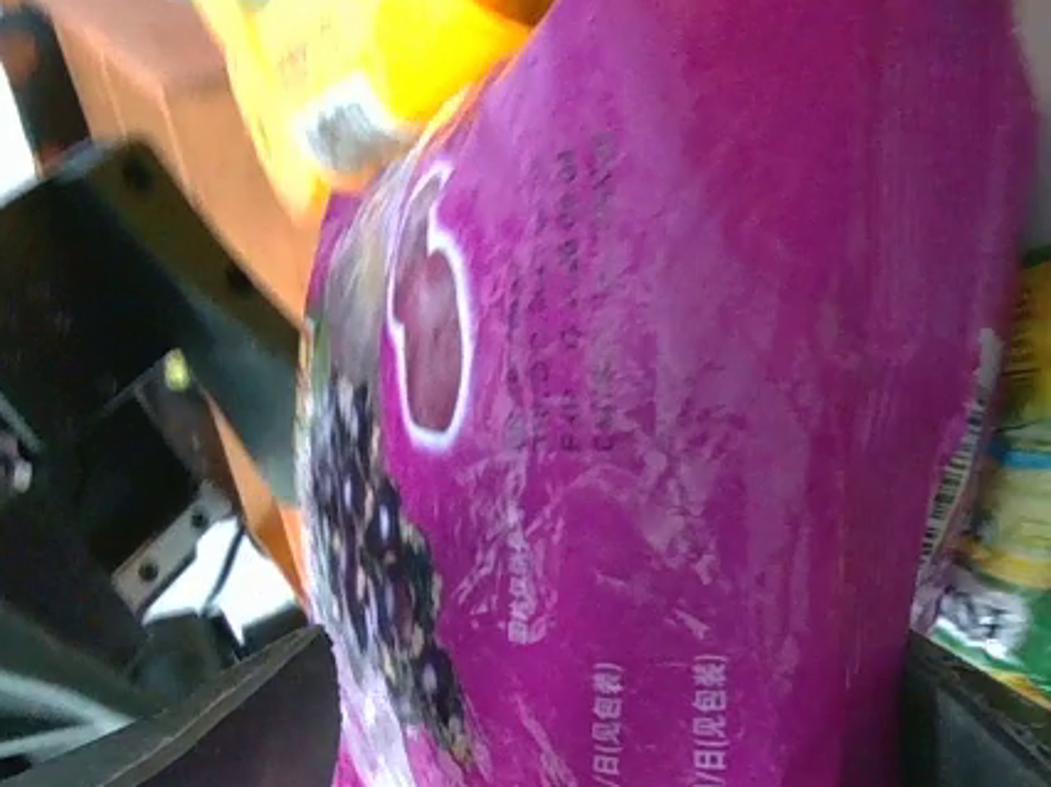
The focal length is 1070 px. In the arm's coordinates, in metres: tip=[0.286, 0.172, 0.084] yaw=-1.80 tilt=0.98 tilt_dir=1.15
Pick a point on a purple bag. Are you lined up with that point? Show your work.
Purple bag: at (664, 280)
Going straight down, the gripper lands at: (601, 639)
Offset right in the image ≈ 0.003 m
Offset up in the image ≈ 0.056 m
Image right, in the arm's axes = (cos(yaw), sin(yaw)) = (cos(-1.80), sin(-1.80)) = (-0.227, -0.974)
Image up, in the arm's axes = (-sin(yaw), cos(yaw)) = (0.974, -0.227)
Move = offset right × image right + offset up × image up = 0.003 × (-0.227, -0.974) + 0.056 × (0.974, -0.227) = (0.054, -0.016) m
New position = tip + move = (0.286, 0.172) + (0.054, -0.016) = (0.340, 0.156) m
Length of the move = √(0.054² + (-0.016)²) = 0.056 m
Lined up (within 0.02 m)? 0.056 ≥ 0.02, so no
